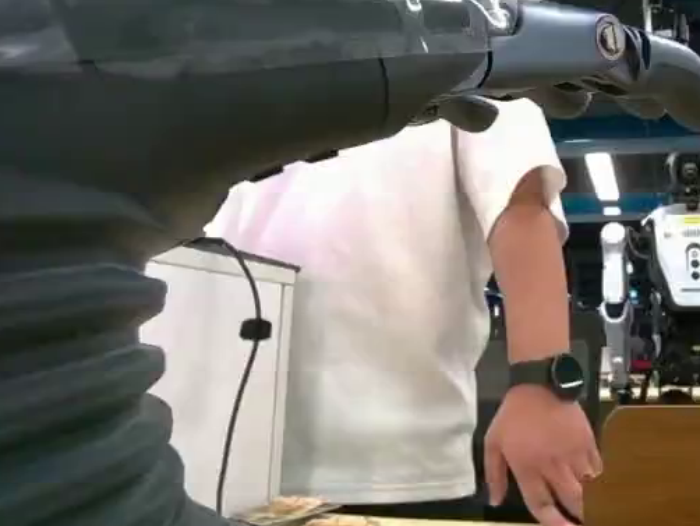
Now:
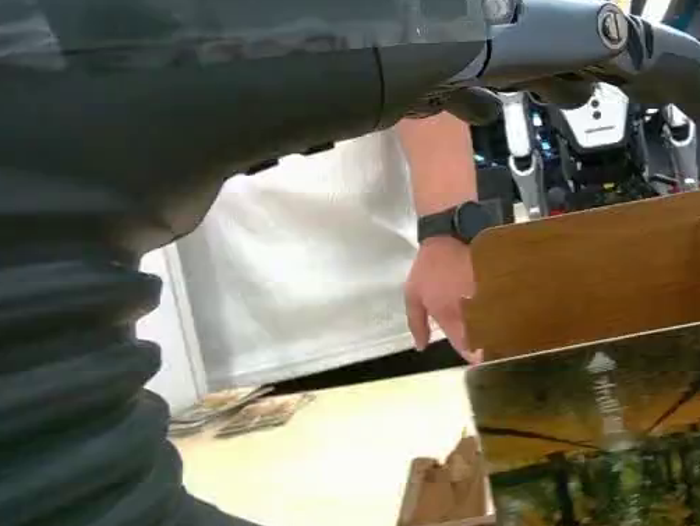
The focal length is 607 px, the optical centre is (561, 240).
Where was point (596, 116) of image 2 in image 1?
[694, 276]
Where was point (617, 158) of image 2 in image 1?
out of view
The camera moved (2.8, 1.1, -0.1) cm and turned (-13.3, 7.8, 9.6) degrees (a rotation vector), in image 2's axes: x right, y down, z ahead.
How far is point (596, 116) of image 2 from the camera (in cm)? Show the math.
Match in image 1: (694, 276)
Lens distortion: small
Without the rotation = (694, 276) rotated by (13.3, -7.8, -9.6) degrees = (603, 119)
Parallax in x = 603 - 596 = 7 px, too small to triangulate
Depth ~ 207.6 cm
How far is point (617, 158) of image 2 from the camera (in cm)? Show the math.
Match in image 1: out of view, so can't triangulate
Depth ~ 217.8 cm
